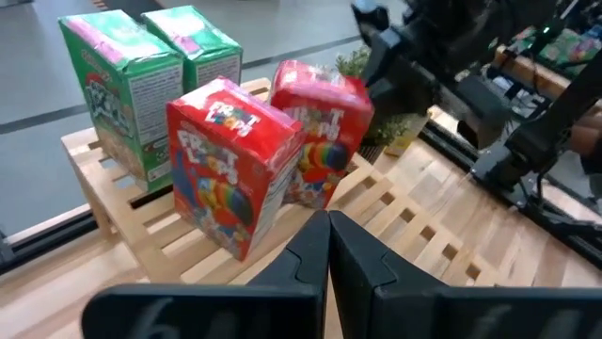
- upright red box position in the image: (230, 169)
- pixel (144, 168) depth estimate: 0.237 m
